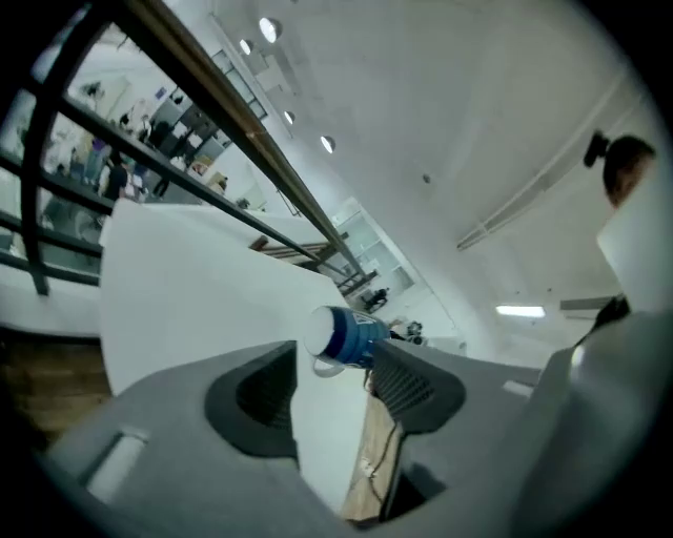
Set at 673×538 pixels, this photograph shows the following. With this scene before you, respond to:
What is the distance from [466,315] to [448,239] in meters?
2.138

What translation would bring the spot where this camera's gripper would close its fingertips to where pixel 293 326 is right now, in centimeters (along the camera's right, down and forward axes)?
(-12.9, 11.6, 32.0)

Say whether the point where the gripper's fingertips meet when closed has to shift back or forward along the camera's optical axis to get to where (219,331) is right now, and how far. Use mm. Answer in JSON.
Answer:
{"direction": "forward", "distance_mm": 107}

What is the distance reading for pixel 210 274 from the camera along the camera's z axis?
269mm

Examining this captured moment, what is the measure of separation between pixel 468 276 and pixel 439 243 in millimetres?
1225

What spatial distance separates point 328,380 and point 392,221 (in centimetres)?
429.6

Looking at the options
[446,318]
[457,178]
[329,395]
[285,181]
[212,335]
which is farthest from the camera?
[446,318]

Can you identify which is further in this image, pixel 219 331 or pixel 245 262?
pixel 245 262

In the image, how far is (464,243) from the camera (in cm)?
326.0

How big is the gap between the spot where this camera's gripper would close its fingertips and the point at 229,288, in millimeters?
300

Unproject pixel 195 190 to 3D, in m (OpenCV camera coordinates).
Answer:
(-0.388, -0.210, 0.326)

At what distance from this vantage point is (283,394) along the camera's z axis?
2.72 inches

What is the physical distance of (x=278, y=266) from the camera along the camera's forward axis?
0.580m

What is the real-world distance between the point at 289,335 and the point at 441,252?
449.4 cm

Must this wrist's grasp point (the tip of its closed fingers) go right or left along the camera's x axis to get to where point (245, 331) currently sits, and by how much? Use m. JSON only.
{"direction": "left", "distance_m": 0.182}

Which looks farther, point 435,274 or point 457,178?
point 435,274

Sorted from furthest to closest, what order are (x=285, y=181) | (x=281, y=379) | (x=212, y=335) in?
(x=285, y=181)
(x=212, y=335)
(x=281, y=379)

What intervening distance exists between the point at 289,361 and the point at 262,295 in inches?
13.90

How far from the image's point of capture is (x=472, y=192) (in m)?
2.295

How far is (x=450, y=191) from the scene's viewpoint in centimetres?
278.9

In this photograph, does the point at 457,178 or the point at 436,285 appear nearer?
the point at 457,178

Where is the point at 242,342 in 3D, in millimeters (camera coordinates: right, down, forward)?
(-169, 136, 246)

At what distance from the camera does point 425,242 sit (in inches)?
153.11

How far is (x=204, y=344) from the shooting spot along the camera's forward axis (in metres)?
0.180

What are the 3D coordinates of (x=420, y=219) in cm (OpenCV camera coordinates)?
(225.9, -129.8, 391.6)

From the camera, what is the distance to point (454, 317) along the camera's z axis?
3564 mm

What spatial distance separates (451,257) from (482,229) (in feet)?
4.374
